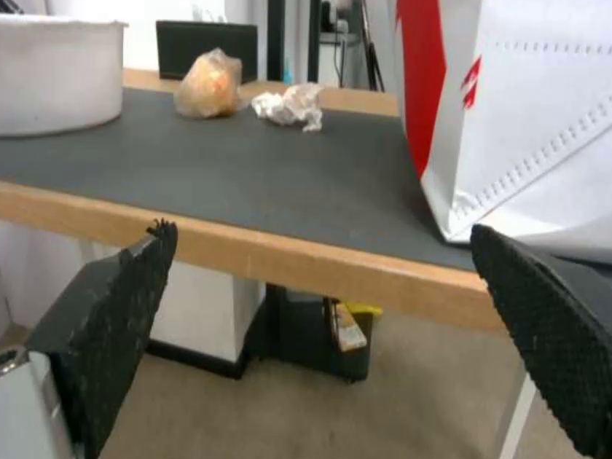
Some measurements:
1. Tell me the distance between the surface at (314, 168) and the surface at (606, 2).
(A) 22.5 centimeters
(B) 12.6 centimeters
(A) 22.5 centimeters
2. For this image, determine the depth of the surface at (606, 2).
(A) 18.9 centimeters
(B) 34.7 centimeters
(A) 18.9 centimeters
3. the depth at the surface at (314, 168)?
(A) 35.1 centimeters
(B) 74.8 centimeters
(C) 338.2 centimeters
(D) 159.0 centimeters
(A) 35.1 centimeters
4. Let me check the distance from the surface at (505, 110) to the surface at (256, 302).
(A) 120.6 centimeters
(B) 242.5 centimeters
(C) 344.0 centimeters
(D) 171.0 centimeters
(A) 120.6 centimeters
